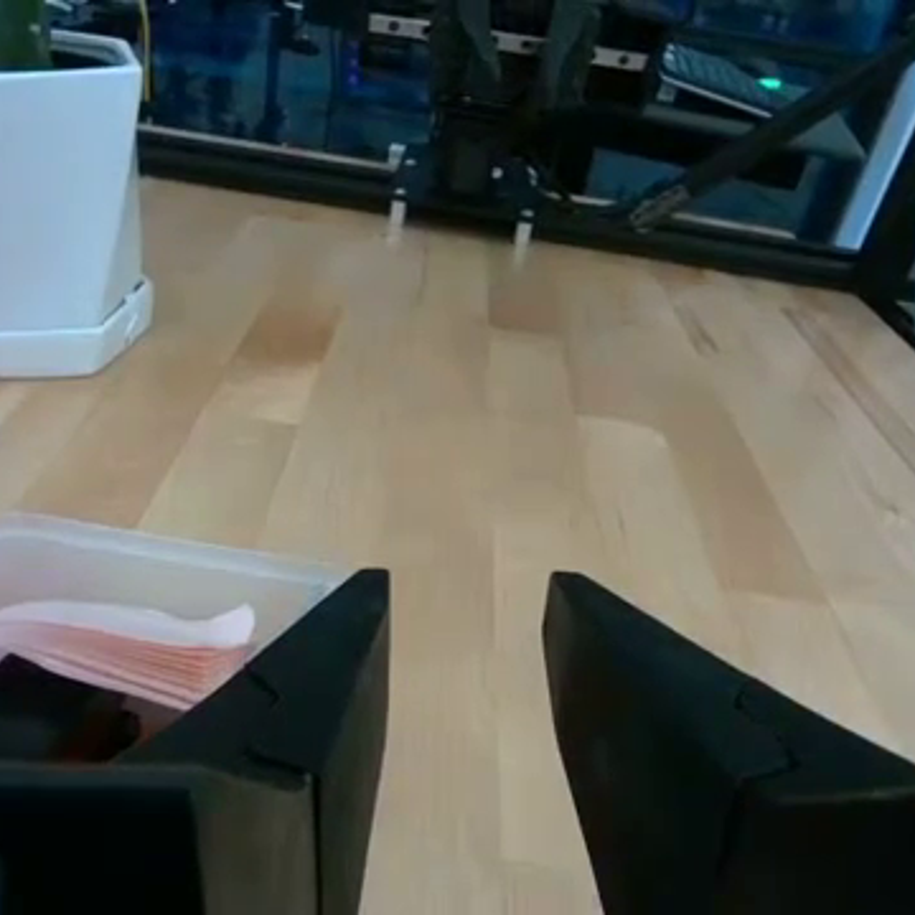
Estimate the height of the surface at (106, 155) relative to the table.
~4.1 in

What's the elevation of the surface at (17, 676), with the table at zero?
~1.8 in

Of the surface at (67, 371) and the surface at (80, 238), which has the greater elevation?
the surface at (80, 238)

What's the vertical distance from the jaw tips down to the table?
~5.1 in

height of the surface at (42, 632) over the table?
~2.3 in

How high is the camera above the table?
~8.0 in

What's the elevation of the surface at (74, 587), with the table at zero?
~0.9 in

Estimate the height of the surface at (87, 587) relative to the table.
~0.9 in

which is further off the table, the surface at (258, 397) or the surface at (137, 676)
the surface at (137, 676)

